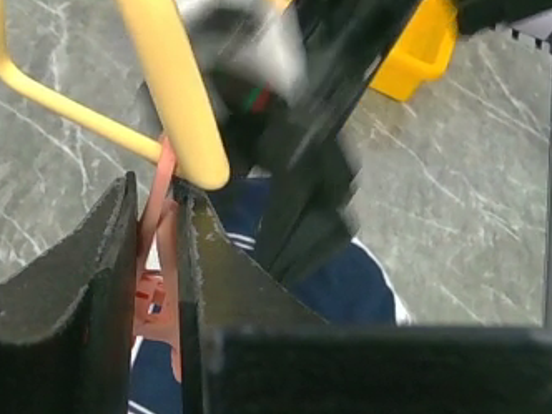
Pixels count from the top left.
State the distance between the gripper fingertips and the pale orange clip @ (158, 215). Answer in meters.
0.011m.
